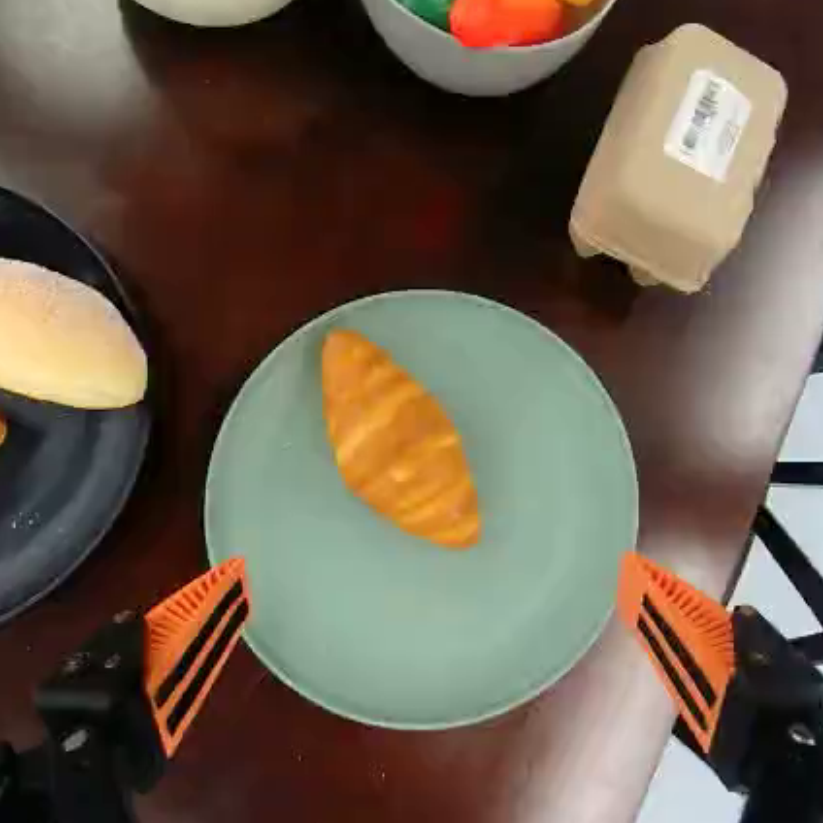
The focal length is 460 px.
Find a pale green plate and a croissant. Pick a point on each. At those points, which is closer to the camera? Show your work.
Pale green plate: pixel (396, 629), depth ≈ 27.9 cm
Croissant: pixel (396, 443), depth ≈ 24.7 cm
Comparison: 24.7 < 27.9
Closer: croissant
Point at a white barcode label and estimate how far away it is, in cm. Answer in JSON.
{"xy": [707, 129], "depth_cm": 25.8}
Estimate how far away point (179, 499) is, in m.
0.272
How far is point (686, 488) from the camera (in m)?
0.318
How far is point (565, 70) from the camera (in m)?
0.322
